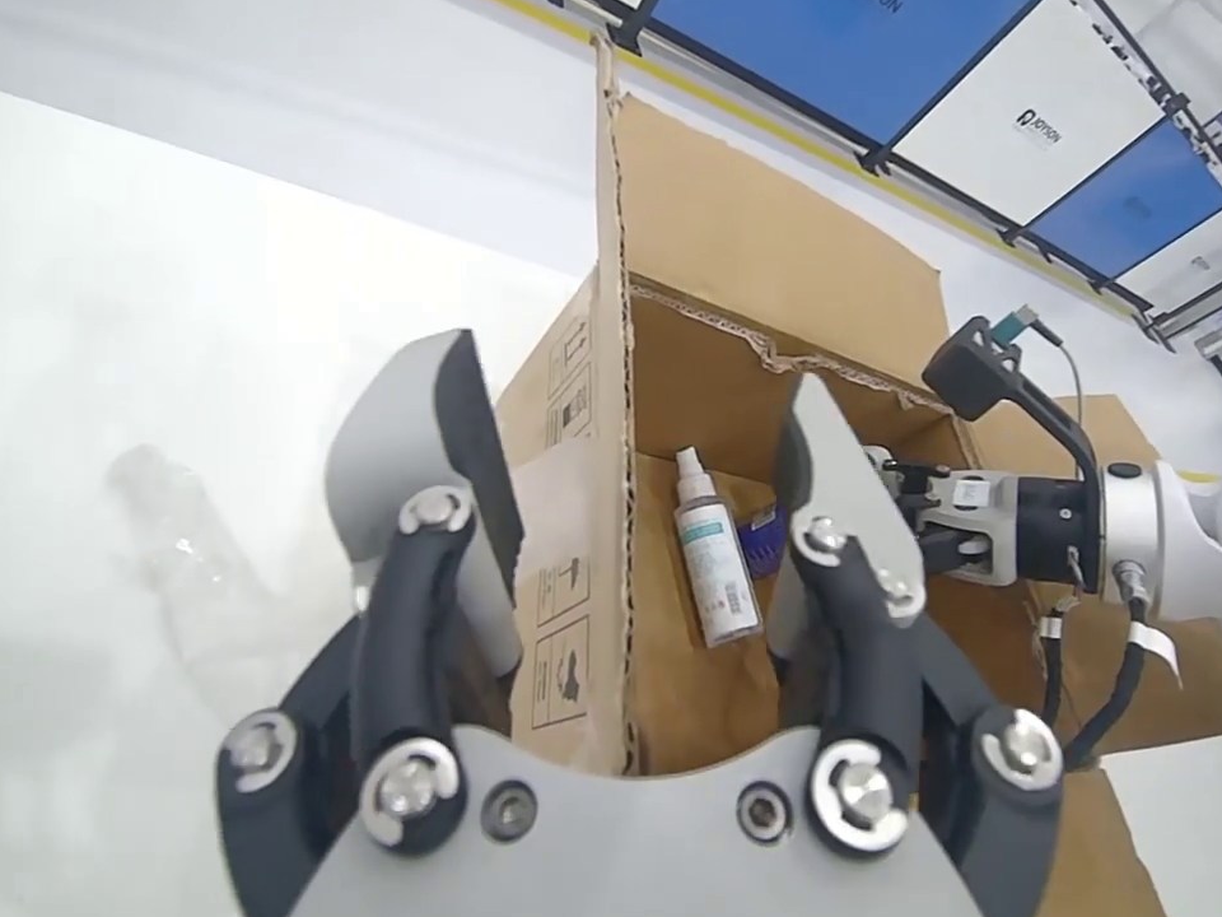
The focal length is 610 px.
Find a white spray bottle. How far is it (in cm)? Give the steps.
Location: (714, 550)
Endpoints: (683, 449), (735, 639)
Span in pixels = √((735 - 683)² + (639 - 449)²) = 197 px
True span ≈ 13.6 cm
Distance from the camera = focal length × true span / span in pixels = 610 × 13.6 / 197 = 42.1 cm
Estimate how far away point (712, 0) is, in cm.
229.1
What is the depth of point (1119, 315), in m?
4.621
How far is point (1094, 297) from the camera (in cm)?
443.4
